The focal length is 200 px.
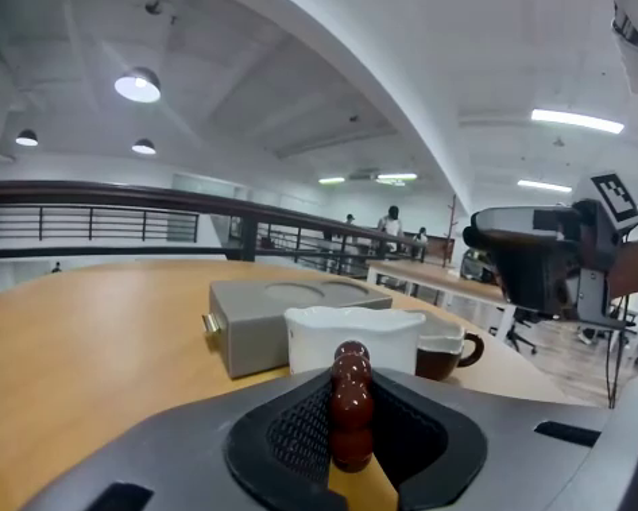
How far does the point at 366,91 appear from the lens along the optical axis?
54.89 inches

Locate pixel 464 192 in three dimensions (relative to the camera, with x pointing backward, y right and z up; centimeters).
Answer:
(-384.4, 322.1, 149.0)

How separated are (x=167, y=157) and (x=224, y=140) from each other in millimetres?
1543

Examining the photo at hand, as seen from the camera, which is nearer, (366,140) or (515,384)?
(515,384)

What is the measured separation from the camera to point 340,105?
137.52 inches

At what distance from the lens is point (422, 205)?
569.6cm

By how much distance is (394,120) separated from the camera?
1715mm

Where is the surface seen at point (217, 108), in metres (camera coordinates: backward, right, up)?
(-4.076, -2.415, 3.407)

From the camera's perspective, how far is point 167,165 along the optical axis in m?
4.467

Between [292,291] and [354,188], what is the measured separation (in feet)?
23.245

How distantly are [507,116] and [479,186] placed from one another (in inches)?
115.23

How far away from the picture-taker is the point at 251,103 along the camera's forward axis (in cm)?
379.8

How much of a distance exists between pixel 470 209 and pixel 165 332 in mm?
6334

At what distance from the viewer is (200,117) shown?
4.333 m

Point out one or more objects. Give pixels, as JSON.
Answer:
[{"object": "white cup", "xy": [350, 333]}, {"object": "dark red-brown beaded stick", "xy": [350, 397]}]

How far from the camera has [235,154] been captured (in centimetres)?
547.7

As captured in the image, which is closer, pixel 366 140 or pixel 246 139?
pixel 366 140

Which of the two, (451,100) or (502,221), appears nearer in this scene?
(502,221)
